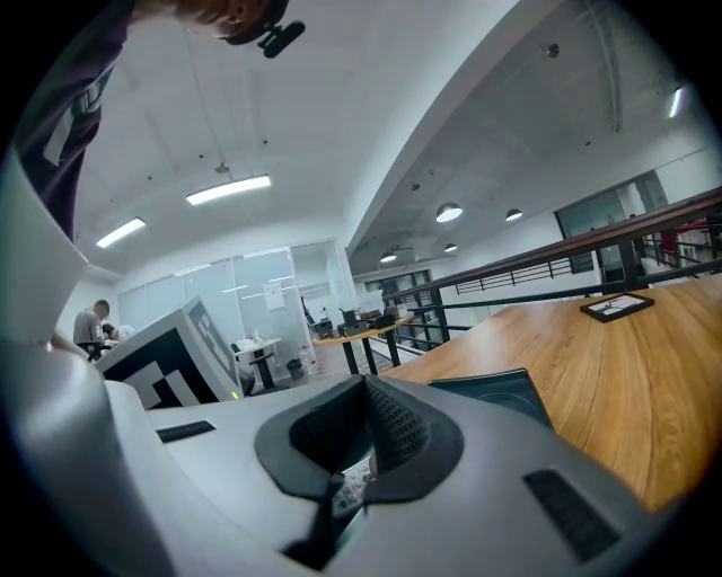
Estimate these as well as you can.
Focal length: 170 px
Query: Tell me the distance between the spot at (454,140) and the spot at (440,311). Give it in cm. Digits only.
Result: 362
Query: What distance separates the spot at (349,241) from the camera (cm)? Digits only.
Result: 342
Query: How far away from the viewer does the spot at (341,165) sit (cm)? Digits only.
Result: 287
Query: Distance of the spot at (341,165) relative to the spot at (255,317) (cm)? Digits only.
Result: 337
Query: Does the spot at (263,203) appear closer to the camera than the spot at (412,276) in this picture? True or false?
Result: true
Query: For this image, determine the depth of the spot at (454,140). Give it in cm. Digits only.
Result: 257
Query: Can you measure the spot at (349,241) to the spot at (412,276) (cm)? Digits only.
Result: 447
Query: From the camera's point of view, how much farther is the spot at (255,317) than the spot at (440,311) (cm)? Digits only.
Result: 144
